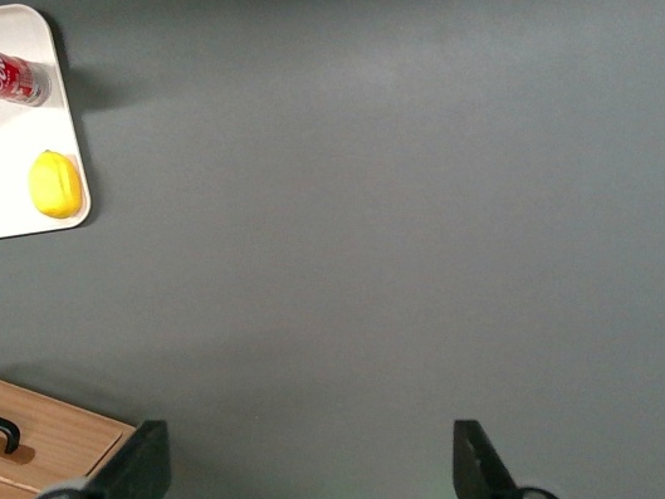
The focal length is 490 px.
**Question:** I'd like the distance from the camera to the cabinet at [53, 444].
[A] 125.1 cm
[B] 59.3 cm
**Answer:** [B] 59.3 cm

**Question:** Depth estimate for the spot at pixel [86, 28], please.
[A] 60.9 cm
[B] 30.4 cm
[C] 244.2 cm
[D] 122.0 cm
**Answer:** [A] 60.9 cm

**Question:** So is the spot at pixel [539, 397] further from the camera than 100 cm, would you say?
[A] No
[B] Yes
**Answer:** [A] No

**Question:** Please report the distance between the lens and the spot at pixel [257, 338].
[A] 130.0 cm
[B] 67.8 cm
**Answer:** [B] 67.8 cm

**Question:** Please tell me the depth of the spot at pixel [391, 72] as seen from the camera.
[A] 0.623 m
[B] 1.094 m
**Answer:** [A] 0.623 m

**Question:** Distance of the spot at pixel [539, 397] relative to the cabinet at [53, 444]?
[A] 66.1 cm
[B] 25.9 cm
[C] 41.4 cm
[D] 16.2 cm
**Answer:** [A] 66.1 cm

